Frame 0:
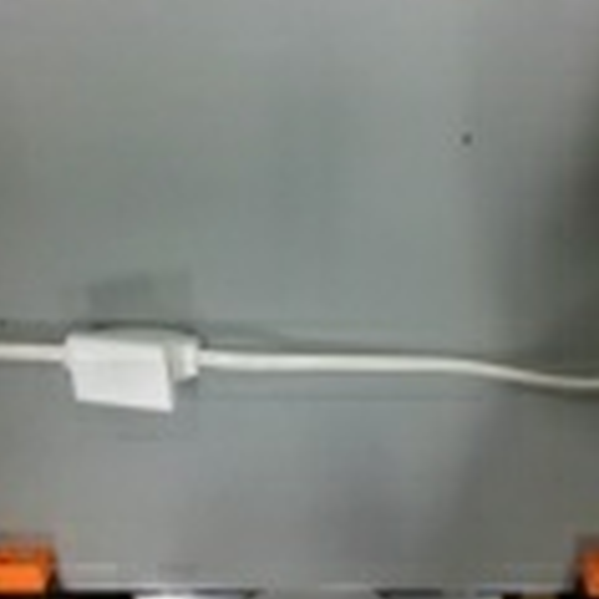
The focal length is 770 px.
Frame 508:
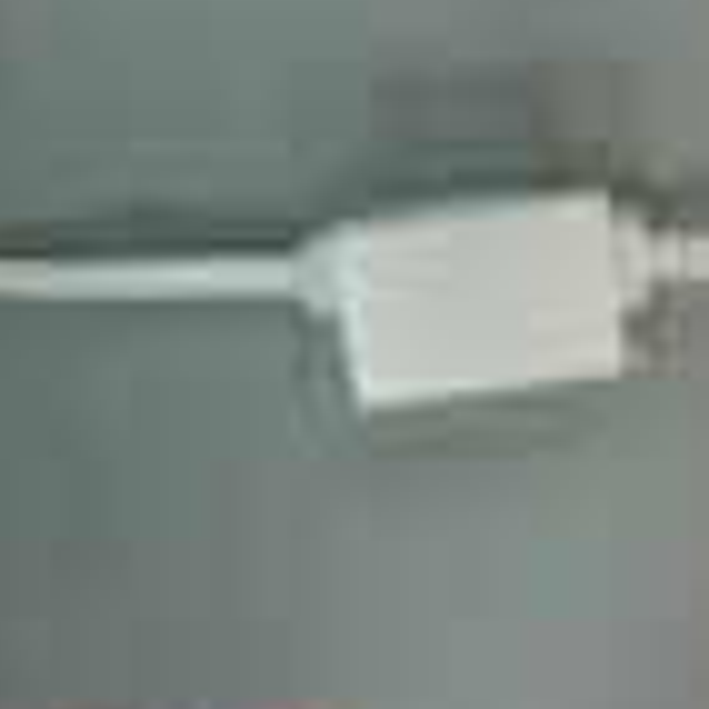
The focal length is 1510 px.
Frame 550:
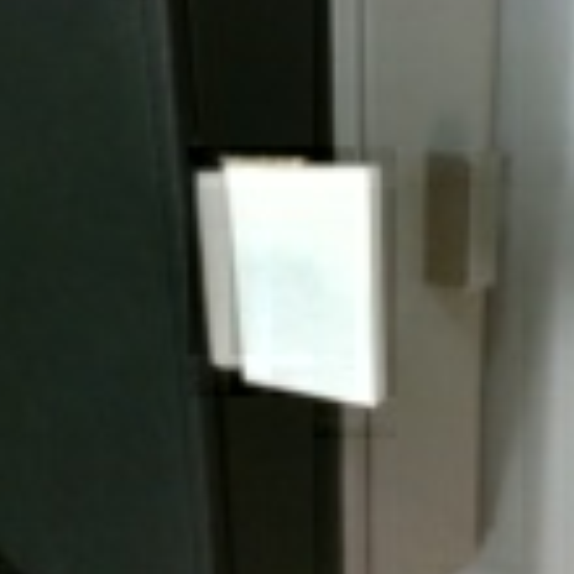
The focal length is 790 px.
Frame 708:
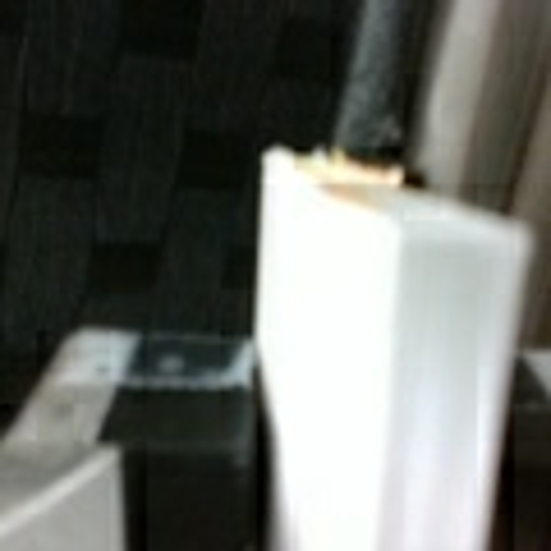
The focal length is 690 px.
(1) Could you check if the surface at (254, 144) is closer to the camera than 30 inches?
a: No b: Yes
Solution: b
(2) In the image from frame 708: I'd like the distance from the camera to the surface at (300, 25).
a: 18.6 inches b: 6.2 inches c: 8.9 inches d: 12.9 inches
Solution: d
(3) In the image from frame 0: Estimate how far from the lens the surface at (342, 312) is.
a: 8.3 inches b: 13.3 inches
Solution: b
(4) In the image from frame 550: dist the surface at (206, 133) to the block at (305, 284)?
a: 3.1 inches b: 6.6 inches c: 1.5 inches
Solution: c
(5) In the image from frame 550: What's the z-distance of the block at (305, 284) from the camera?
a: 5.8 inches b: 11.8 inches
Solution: a
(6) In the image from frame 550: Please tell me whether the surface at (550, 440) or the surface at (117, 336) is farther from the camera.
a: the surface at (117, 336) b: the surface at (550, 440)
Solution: b
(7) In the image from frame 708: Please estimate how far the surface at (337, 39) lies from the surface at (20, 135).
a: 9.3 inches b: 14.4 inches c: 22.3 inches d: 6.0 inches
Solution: d
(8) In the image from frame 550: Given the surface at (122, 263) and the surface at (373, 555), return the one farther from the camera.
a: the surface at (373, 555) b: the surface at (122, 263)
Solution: a
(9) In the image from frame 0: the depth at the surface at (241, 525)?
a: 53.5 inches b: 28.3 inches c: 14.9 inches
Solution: c
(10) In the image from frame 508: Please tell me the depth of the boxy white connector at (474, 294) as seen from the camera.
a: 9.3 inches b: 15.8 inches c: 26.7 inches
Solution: a
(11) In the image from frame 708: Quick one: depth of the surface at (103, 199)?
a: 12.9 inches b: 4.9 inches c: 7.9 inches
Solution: a
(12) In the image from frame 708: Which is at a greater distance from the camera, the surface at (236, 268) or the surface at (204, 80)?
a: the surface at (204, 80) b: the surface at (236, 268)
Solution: b
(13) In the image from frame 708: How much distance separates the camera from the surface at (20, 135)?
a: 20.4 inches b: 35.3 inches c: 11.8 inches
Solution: c
